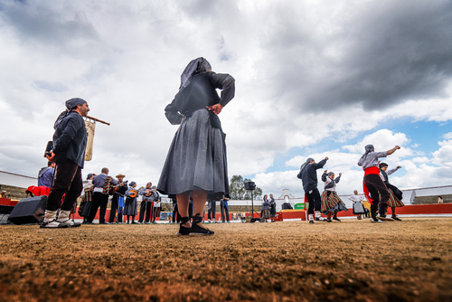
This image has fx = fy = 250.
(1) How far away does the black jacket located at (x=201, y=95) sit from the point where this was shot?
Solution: 246.1 cm
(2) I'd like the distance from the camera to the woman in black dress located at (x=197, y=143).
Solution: 230.7 cm
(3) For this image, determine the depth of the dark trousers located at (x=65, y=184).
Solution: 312.6 cm
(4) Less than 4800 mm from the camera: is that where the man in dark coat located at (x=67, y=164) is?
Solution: yep
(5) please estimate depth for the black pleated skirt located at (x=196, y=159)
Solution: 221.7 cm
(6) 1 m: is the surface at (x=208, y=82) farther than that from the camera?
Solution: yep
